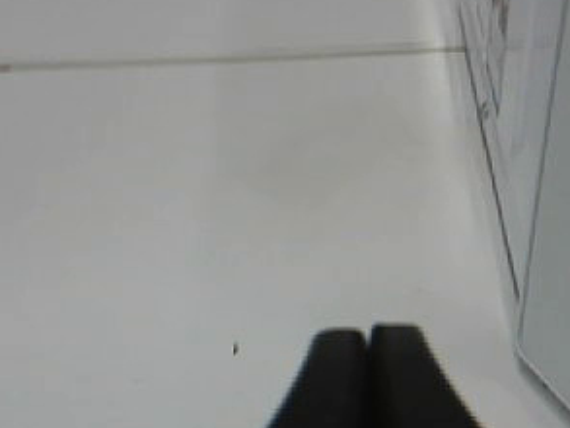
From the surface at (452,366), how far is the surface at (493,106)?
around 13.1 cm
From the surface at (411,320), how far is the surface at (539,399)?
around 6.4 cm
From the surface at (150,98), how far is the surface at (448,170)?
around 17.4 cm
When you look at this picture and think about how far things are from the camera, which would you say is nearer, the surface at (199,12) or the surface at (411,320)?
the surface at (411,320)
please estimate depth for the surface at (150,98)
around 54.2 cm
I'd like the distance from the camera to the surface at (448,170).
around 47.6 cm
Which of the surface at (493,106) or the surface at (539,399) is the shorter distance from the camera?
the surface at (539,399)
